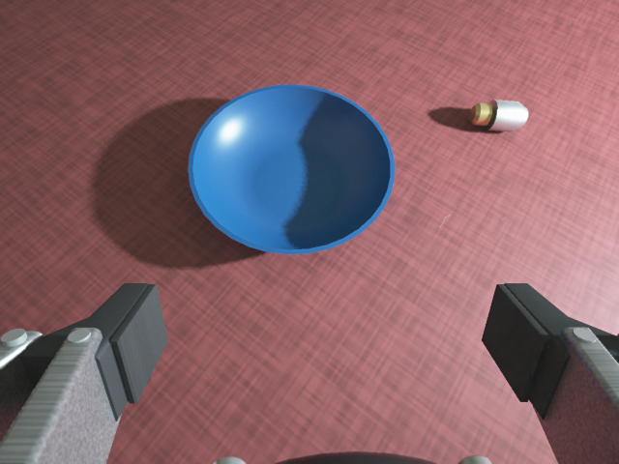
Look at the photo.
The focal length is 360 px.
For the log: distance between the plug @ (499, 115) and the bowl @ (291, 169)? (Unit: millimeters)

Approx. 165 mm.

Quick check: how far is the spot at (35, 145) from the spot at (588, 124)? (Unit: millimeters)

Approx. 442 mm.

Report the depth value at the spot at (443, 412). (Unit: millimeters)

Approx. 204 mm.

Do you think the spot at (119, 122) or the spot at (212, 404) is closer to the camera?

The spot at (212, 404).

What depth does the camera see the bowl @ (291, 169) at? (Unit: millimeters)

Approx. 266 mm.

Calculate the distance from the spot at (212, 404) to the spot at (119, 122). (Unit: millimeters)

Approx. 222 mm.

For this image, determine the depth of the spot at (35, 145). (Unit: millimeters)

Approx. 271 mm.

Please tell me the depth of the plug @ (499, 115) as seen from the camera. (Unit: millimeters)

Approx. 275 mm.

